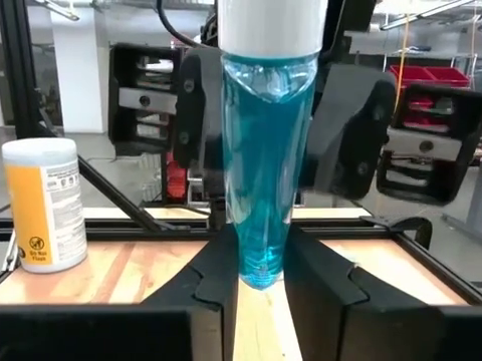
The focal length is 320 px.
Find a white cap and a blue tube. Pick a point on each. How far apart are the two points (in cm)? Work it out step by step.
White cap: at (271, 29), depth ≈ 6.7 cm
Blue tube: at (269, 84), depth ≈ 7.2 cm
Difference across the image ≈ 1.0 cm
Depth difference = 7.2 - 6.7 = 0.5 cm
Total distance = sqrt(difference across the image^2 + depth difference^2) = sqrt(1.0^2 + 0.5^2) = 1.1 cm
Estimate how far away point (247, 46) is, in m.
0.070
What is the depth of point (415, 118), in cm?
16.3
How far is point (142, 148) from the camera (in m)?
0.199
